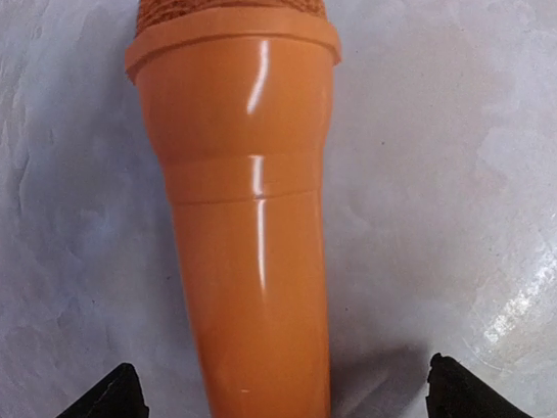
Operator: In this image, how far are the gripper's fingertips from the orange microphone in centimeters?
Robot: 8.5
